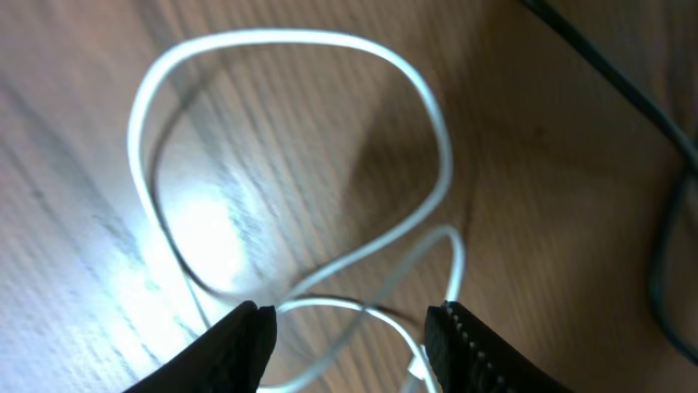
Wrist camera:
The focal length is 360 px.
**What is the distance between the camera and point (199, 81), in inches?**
That's 5.7 inches.

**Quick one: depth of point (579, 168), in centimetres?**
16.1 centimetres, roughly.

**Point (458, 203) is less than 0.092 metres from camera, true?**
No

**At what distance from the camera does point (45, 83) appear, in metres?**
The camera is 0.142 metres from point (45, 83).

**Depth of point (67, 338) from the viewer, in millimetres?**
Somewhere near 162 millimetres.

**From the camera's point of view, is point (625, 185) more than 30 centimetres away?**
No

